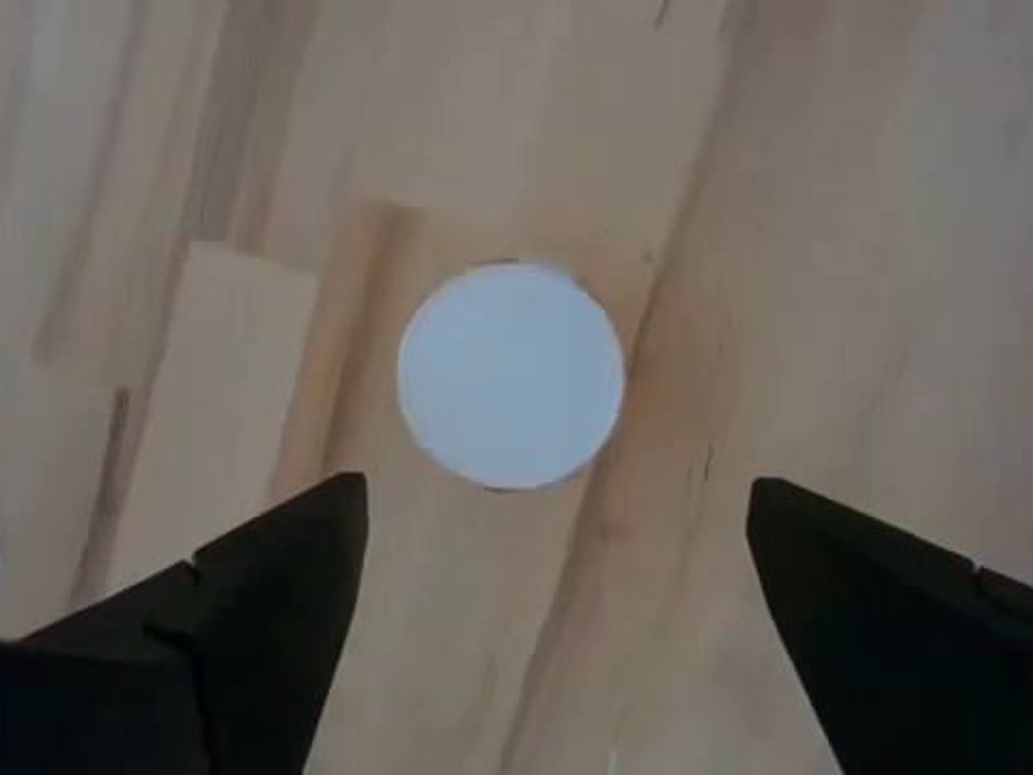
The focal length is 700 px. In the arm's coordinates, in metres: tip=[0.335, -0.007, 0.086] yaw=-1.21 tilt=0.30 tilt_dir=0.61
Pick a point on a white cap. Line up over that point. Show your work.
White cap: pixel (508, 362)
Where the gripper would land: (569, 479)
Error right in the picture ≈ -0.012 m
Error up in the picture ≈ 0.023 m
Picture right, in the arm's axes = (cos(yaw), sin(yaw)) = (cos(-1.21), sin(-1.21)) = (0.353, -0.936)
Picture up, in the arm's axes = (-sin(yaw), cos(yaw)) = (0.936, 0.353)
Move = error right × picture right + error up × picture up = -0.012 × (0.353, -0.936) + 0.023 × (0.936, 0.353) = (0.017, 0.019) m
Goal = tip + move = (0.335, -0.007) + (0.017, 0.019) = (0.352, 0.012) m
Length of the move = √(0.017² + 0.019²) = 0.025 m
Lined up before the move (within 0.02 m)? 0.025 ≥ 0.02, so no
